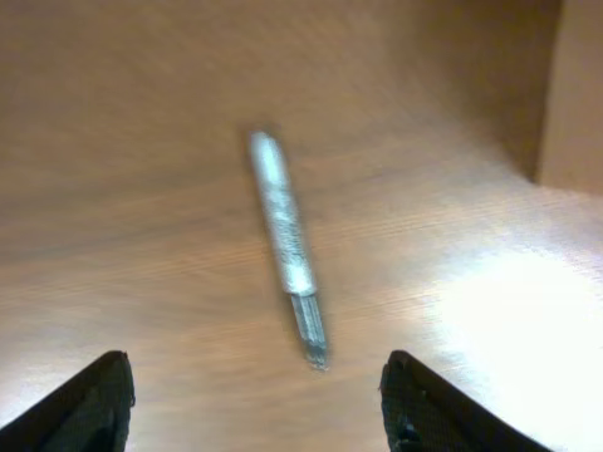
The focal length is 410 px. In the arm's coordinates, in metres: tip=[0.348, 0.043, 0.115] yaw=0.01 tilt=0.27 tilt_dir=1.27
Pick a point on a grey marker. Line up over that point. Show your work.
Grey marker: pixel (265, 150)
Going straight down, the gripper lands at: (240, 241)
Gap right in the image ≈ 0.012 m
Gap up in the image ≈ 0.049 m
Image right, in the arm's axes = (cos(yaw), sin(yaw)) = (cos(0.01), sin(0.01)) = (1.000, 0.010)
Image up, in the arm's axes = (-sin(yaw), cos(yaw)) = (-0.010, 1.000)
Move = gap right × image right + gap up × image up = 0.012 × (1.000, 0.010) + 0.049 × (-0.010, 1.000) = (0.012, 0.049) m
Goal = tip + move = (0.348, 0.043) + (0.012, 0.049) = (0.360, 0.092) m
Length of the move = √(0.012² + 0.049²) = 0.050 m
Lined up to begin with (within 0.02 m)? 0.050 ≥ 0.02, so no
